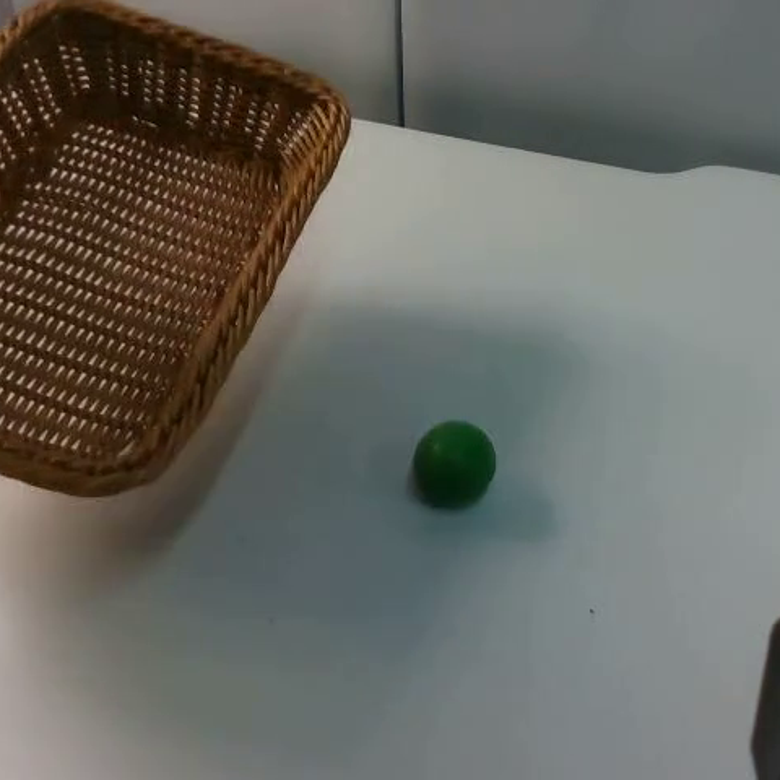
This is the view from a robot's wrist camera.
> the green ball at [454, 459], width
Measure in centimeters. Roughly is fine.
approx. 4 centimeters
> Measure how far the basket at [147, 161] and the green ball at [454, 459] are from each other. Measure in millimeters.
approx. 277 millimeters
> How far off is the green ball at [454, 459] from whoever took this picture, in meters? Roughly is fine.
approx. 0.52 meters
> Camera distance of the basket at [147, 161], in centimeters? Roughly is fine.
approx. 61 centimeters
